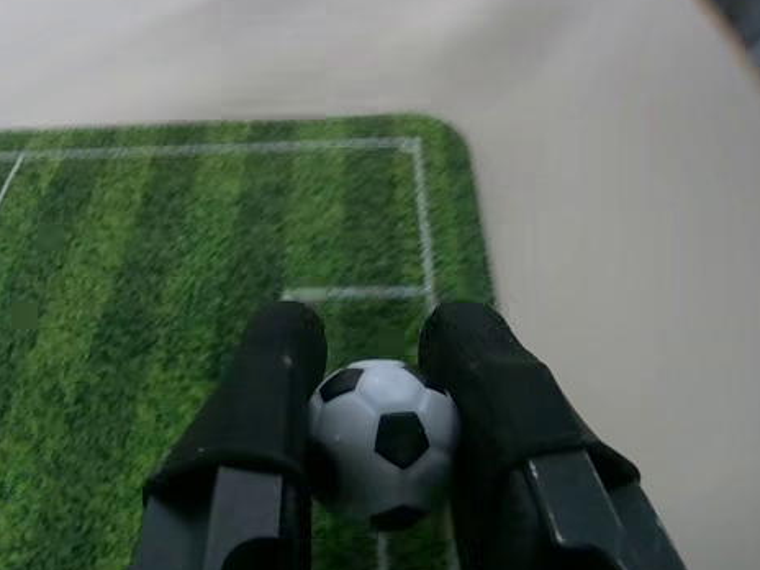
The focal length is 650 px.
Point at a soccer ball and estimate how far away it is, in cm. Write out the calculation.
Position in the image: (385, 426)
Opposite edges: (380, 528), (386, 361)
Span in the image = √((386 - 380)² + (528 - 361)²) = 167 px
Real span ≈ 2.1 cm
Distance from the camera = focal length × real span / span in the image = 650 × 2.1 / 167 = 8.2 cm
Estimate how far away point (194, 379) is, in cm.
12.9
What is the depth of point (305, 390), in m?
0.078
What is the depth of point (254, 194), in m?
0.164
